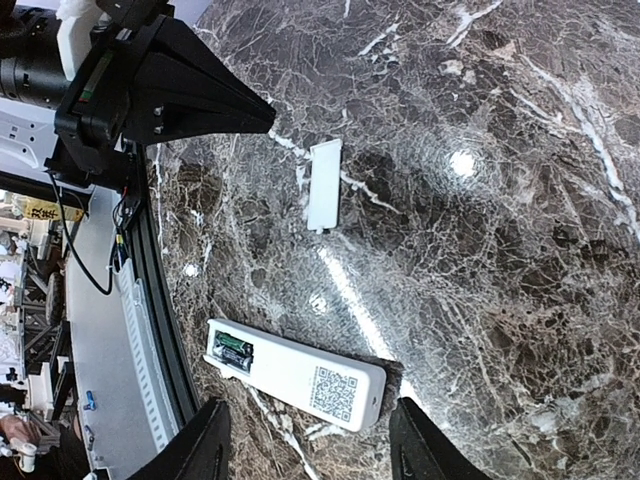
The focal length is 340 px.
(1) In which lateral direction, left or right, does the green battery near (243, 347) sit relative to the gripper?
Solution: Left.
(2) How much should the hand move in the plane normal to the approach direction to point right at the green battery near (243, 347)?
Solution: Move 0.048 meters left and 0.078 meters down.
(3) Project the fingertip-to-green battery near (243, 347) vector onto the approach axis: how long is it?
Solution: Around 0.111 meters forward.
